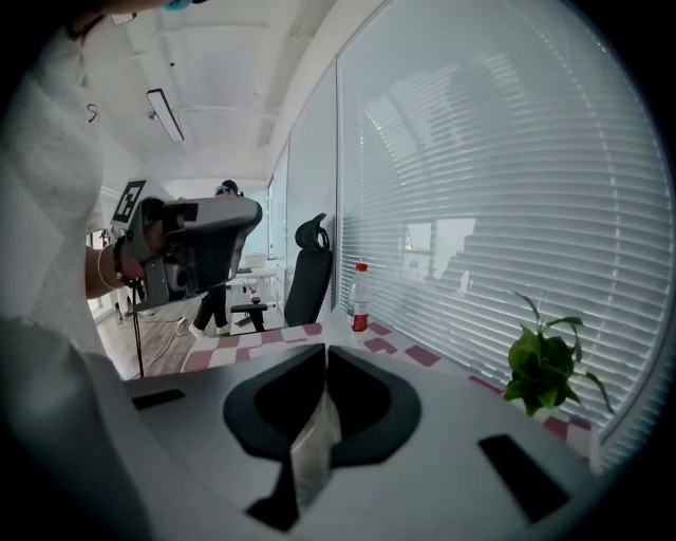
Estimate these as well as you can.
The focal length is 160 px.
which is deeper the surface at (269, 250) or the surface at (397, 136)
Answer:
The surface at (269, 250).
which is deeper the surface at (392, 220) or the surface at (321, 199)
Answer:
The surface at (321, 199).
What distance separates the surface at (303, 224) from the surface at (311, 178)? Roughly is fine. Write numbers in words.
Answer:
Forty-four centimetres.
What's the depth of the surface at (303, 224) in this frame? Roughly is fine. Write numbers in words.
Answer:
Ninety-one centimetres.
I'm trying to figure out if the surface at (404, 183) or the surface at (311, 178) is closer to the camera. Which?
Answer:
The surface at (404, 183).
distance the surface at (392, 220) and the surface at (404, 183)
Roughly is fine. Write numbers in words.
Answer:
Thirteen centimetres.
